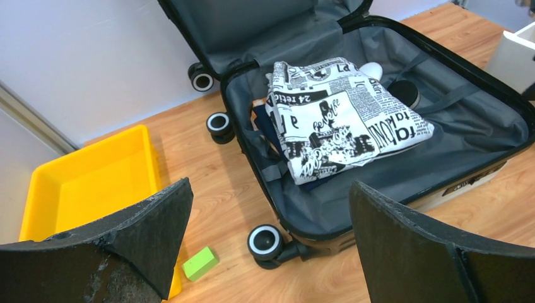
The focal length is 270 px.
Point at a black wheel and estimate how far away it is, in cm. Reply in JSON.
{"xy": [264, 239], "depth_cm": 40.7}
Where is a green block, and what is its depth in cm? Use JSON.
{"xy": [203, 261], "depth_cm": 42.8}
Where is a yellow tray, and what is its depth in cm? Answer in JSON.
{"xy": [89, 183], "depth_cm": 59.4}
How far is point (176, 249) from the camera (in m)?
0.126
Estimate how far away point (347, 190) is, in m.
0.469
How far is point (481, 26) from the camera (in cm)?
71.1
